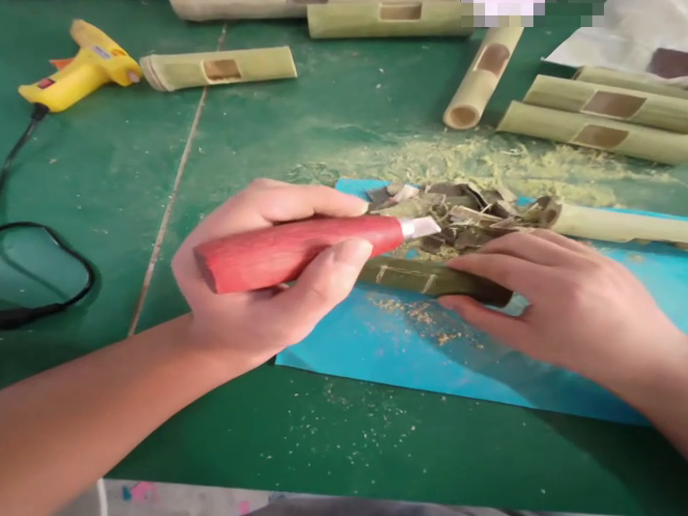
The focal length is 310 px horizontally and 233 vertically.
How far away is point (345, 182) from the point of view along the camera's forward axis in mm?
281

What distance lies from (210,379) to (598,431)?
0.250m

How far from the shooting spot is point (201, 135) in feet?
1.034

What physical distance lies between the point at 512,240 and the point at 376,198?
0.120 metres

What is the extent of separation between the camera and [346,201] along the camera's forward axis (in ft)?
0.451

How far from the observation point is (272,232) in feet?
0.392

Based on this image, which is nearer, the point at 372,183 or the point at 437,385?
the point at 437,385

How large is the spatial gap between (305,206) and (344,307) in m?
0.126

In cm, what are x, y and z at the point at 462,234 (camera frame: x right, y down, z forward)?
(8.9, -2.3, 24.0)

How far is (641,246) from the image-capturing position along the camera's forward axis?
0.242 m

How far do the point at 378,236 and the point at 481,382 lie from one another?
0.520 feet

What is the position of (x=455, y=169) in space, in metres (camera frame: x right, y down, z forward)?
(0.096, -0.100, 0.282)

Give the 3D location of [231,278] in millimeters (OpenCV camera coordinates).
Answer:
(-39, 10, 111)

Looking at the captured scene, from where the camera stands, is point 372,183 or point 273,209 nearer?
point 273,209

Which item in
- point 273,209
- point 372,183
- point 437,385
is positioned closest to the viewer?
point 273,209

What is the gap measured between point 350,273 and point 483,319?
116mm

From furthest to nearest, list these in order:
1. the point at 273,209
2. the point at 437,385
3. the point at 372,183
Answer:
the point at 372,183 → the point at 437,385 → the point at 273,209

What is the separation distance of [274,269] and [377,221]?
5.8 centimetres

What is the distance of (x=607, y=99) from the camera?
275mm

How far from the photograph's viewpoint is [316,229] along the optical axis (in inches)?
5.05

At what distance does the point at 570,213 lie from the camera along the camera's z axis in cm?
22.7

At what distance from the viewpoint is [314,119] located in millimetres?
318
